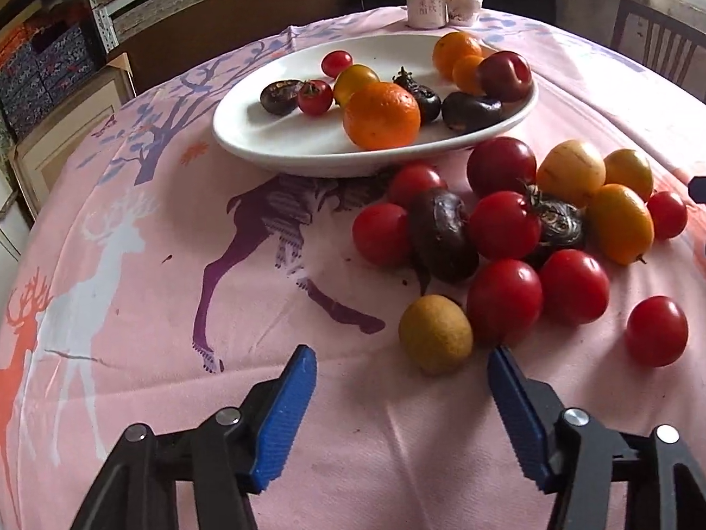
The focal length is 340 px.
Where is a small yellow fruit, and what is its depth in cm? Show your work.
Location: (434, 326)
Edge pixels: (408, 306), (464, 361)
Apparent size = sqrt((464 - 408)**2 + (361 - 306)**2) = 78 px
Physical size ~ 2.8 cm
Distance = focal length * physical size / apparent size = 340 * 2.8 / 78 = 12.2 cm
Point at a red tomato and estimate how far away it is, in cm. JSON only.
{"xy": [657, 328], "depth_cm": 10.1}
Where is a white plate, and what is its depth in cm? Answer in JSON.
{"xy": [298, 144], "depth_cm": 21.9}
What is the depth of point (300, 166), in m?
0.16
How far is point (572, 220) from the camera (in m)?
0.14
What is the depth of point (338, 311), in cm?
14.6
